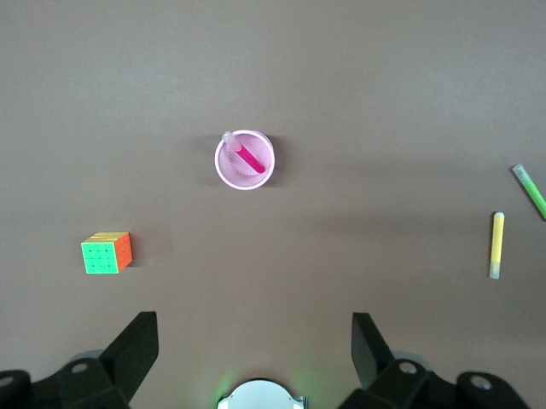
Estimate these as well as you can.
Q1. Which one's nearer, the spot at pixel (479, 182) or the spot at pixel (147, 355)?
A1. The spot at pixel (147, 355)

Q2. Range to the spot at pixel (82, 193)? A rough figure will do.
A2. Roughly 61 centimetres

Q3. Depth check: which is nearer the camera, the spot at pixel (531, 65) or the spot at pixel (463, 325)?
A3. The spot at pixel (531, 65)

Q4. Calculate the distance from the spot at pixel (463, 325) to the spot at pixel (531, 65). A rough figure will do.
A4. Roughly 49 centimetres

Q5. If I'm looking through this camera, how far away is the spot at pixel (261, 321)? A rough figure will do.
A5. Roughly 67 centimetres

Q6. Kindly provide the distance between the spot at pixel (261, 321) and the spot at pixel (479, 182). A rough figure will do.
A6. Roughly 49 centimetres

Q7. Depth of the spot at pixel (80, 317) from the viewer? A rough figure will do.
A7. Roughly 68 centimetres

